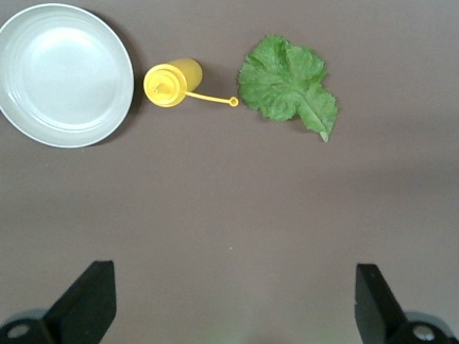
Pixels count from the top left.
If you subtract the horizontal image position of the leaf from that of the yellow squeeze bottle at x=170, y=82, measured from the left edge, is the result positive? No.
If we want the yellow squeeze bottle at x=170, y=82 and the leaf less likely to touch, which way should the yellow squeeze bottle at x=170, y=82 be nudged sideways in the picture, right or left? Left.
